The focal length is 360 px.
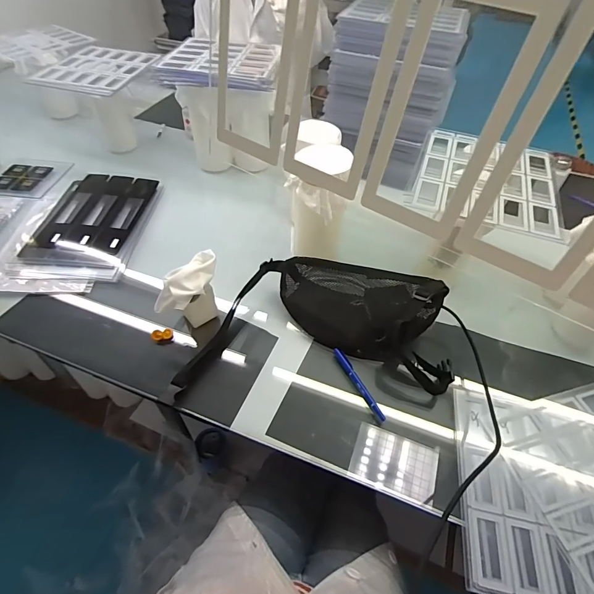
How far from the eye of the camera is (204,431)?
103.3cm

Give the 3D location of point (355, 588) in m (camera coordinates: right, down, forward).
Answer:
(0.069, 0.344, 0.427)

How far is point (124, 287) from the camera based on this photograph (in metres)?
0.769

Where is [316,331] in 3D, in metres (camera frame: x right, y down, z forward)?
(0.036, 0.065, 0.675)

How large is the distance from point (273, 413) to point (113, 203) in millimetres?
672

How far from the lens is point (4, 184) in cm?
99.2

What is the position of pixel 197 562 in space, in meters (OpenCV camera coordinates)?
(-0.139, 0.372, 0.509)

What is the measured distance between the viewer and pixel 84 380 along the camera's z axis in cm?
124.6

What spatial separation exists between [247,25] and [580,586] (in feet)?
5.358

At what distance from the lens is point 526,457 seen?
0.539 m

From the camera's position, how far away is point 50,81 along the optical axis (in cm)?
87.1

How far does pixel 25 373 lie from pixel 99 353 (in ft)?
3.148

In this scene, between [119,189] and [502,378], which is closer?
[502,378]

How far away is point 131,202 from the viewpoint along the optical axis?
920mm

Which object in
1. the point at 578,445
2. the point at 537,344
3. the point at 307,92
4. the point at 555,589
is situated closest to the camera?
the point at 555,589

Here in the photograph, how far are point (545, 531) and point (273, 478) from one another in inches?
16.59

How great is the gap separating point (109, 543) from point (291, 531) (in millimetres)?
857

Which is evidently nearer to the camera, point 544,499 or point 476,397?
point 544,499

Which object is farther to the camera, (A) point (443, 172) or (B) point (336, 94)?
(B) point (336, 94)

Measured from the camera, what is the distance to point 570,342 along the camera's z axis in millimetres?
681

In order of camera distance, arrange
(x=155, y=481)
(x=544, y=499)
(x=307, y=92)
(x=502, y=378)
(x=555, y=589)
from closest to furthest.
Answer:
(x=555, y=589) → (x=544, y=499) → (x=502, y=378) → (x=155, y=481) → (x=307, y=92)

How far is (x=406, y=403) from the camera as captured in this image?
655 mm

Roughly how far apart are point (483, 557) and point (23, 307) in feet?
2.888
